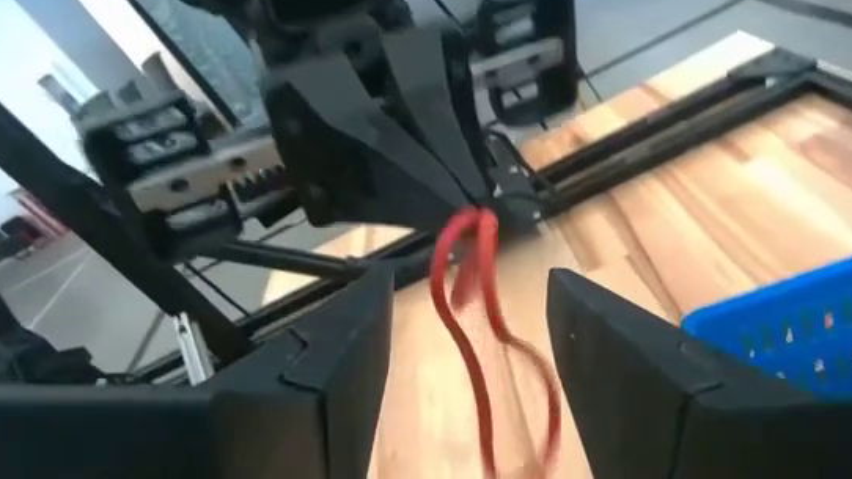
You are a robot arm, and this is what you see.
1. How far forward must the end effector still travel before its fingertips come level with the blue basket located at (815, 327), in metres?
0.060
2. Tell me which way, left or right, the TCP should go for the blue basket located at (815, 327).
right
